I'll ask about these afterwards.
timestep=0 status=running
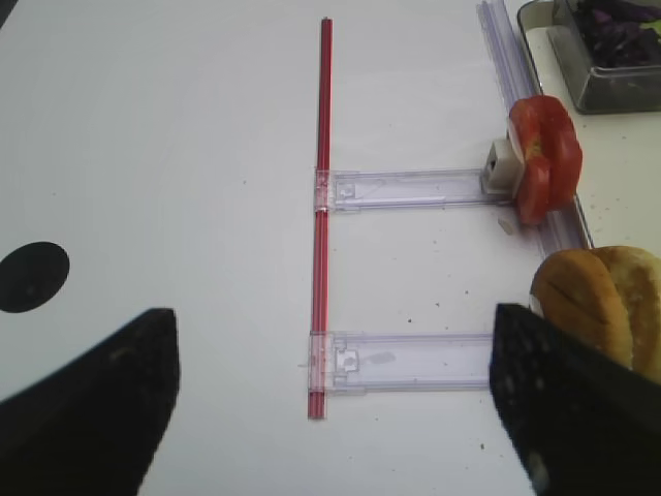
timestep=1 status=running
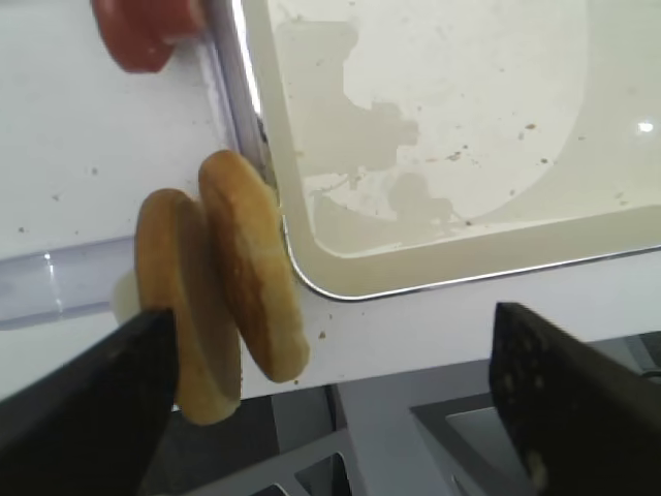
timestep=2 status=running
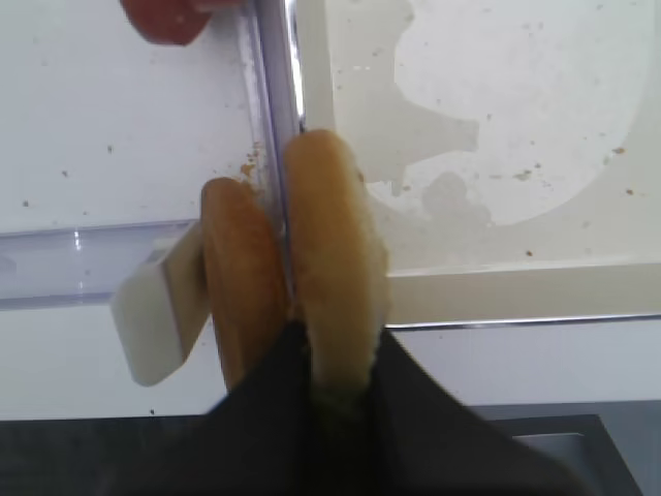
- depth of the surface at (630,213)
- about 19.6 cm
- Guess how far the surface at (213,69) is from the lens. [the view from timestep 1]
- about 21.2 cm
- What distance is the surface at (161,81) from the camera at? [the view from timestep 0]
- about 49.8 cm
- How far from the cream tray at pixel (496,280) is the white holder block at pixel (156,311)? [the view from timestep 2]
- about 13.0 cm
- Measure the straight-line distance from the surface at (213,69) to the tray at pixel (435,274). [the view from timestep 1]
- about 12.9 cm
